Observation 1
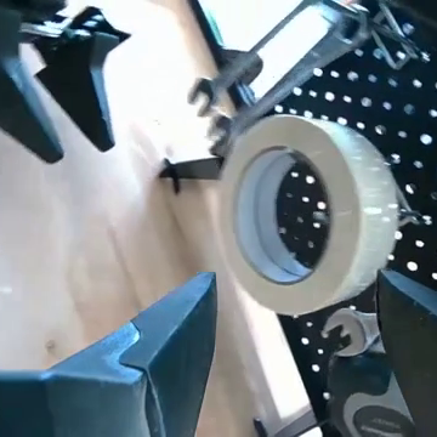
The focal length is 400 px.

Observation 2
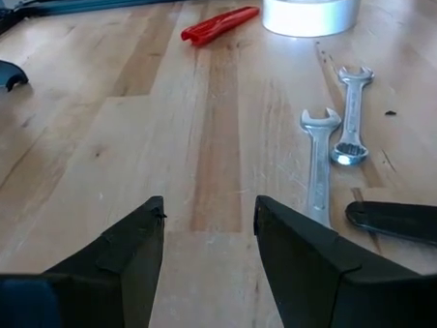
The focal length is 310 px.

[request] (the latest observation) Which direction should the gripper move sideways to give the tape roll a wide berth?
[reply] Left.
